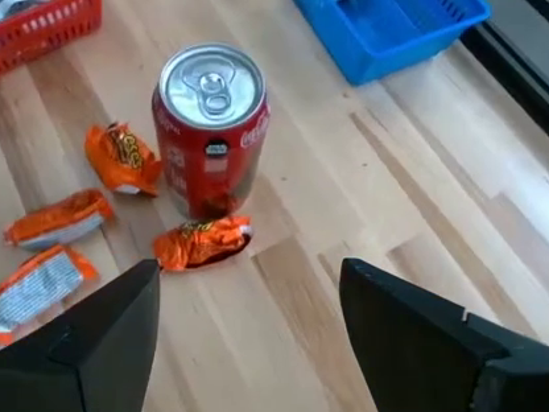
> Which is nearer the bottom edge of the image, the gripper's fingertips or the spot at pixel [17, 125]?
The gripper's fingertips
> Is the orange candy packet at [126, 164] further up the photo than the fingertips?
Yes
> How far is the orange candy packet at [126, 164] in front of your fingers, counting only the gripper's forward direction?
0.204 m
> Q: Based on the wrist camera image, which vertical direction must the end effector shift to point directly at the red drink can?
Up
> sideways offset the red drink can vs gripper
0.014 m left
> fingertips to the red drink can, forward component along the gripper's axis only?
0.127 m
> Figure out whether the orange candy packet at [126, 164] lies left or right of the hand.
Left
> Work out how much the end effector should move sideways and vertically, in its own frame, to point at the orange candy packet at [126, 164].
0.076 m left, 0.027 m down
